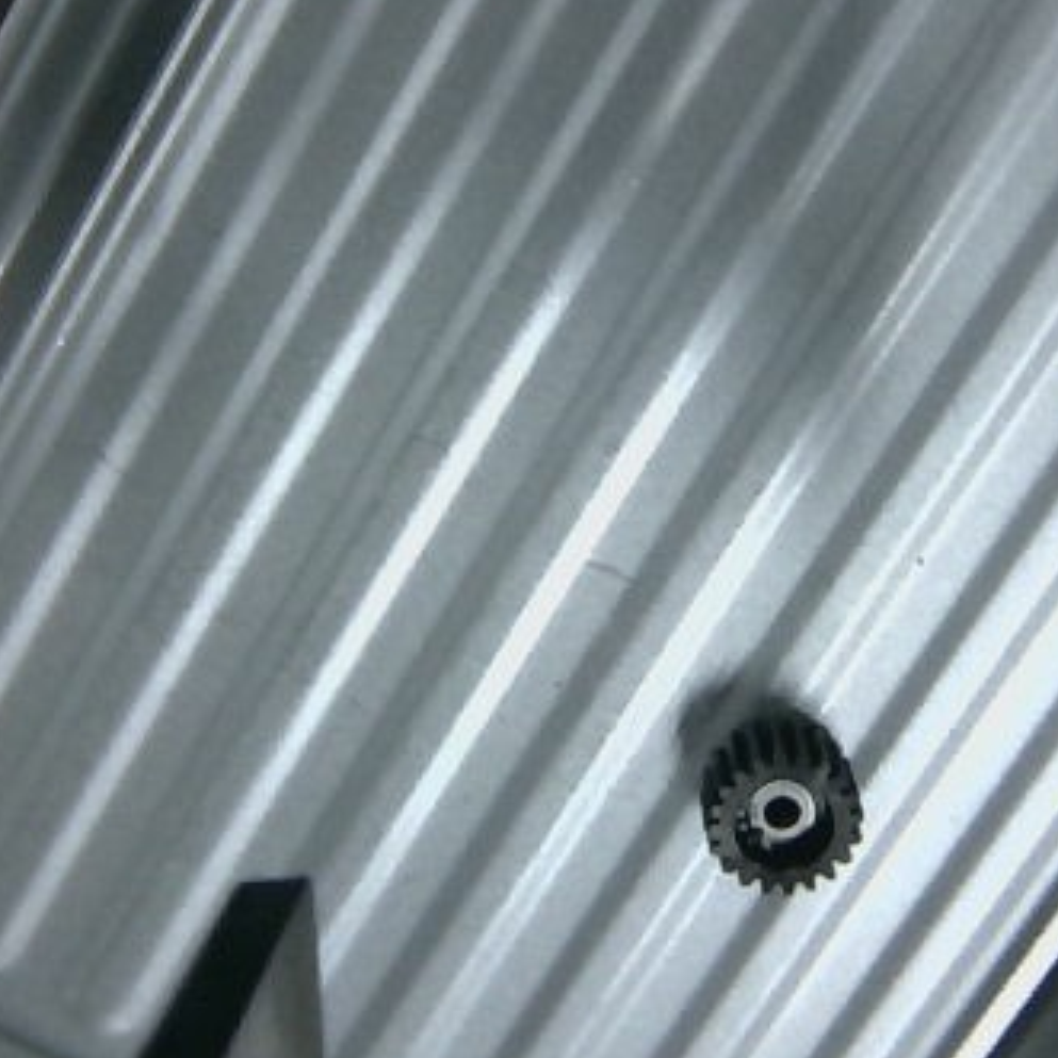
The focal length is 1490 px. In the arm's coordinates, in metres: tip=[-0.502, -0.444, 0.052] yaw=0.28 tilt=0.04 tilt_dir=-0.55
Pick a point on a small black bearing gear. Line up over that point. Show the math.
Small black bearing gear: pixel (781, 803)
Going straight down, the gripper lands at: (726, 744)
Offset right in the picture ≈ 0.007 m
Offset up in the picture ≈ -0.008 m
Picture right, in the arm's axes = (cos(yaw), sin(yaw)) = (cos(0.28), sin(0.28)) = (0.961, 0.276)
Picture up, in the arm's axes = (-sin(yaw), cos(yaw)) = (-0.276, 0.961)
Move = offset right × picture right + offset up × picture up = 0.007 × (0.961, 0.276) + (-0.008) × (-0.276, 0.961) = (0.009, -0.006) m
Target = tip + move = (-0.502, -0.444) + (0.009, -0.006) = (-0.493, -0.450) m
Distance to move = √(0.009² + (-0.006)²) = 0.011 m
Lined up before the move (within 0.02 m)? 0.011 < 0.02, so yes
